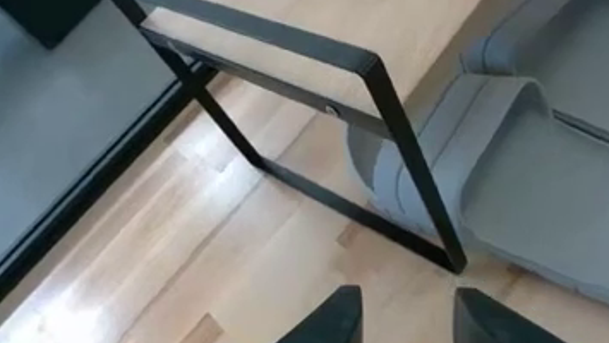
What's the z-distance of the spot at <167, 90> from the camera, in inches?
21.1 in

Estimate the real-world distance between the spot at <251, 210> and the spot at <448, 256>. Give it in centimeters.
17.6 cm

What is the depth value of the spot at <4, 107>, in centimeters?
251.7 cm

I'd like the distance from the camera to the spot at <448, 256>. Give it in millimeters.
311 mm

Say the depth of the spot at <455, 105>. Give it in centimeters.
32.9 cm

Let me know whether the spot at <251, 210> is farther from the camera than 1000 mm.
no

